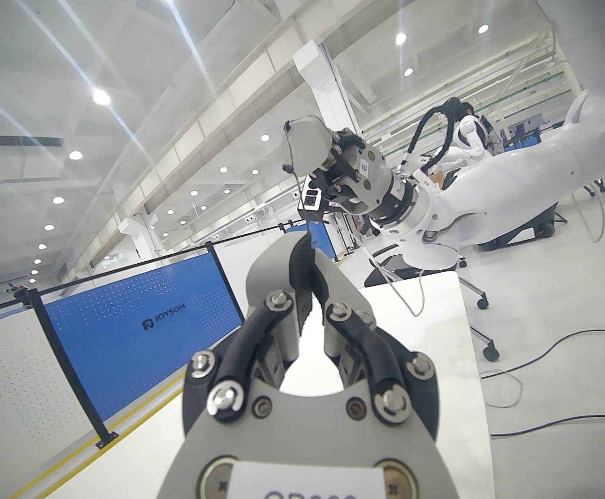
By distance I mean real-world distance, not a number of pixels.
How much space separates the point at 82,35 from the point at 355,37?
433.3cm

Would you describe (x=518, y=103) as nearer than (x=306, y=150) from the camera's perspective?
No

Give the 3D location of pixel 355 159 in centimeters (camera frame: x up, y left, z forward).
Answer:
(9.0, -4.7, 22.3)

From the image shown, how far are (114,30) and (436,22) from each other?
5480 millimetres

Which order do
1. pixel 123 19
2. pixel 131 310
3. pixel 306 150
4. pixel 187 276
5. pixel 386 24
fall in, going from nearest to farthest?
1. pixel 306 150
2. pixel 131 310
3. pixel 187 276
4. pixel 123 19
5. pixel 386 24

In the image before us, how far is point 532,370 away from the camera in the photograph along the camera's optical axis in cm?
87.7

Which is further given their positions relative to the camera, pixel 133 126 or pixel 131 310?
pixel 133 126

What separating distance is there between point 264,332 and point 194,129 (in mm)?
5947

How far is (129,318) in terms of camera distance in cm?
176.1

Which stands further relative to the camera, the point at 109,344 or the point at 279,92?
the point at 279,92

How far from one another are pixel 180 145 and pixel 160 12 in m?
2.437

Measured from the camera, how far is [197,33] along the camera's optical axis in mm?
3378

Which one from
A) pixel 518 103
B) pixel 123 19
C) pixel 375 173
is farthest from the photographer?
pixel 518 103

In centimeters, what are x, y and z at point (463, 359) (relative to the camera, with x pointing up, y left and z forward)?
(-15.1, -21.3, 30.0)

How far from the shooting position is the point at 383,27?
397.2cm

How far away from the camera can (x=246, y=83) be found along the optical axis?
13.913 ft

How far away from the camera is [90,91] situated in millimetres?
3300

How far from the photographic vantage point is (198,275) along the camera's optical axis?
7.736 ft

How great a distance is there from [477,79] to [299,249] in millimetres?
7214

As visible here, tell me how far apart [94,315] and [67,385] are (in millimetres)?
473

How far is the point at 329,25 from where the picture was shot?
11.256 feet

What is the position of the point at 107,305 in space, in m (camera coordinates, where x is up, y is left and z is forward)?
(-0.425, 1.550, 1.669)

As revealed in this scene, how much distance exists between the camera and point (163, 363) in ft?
6.193
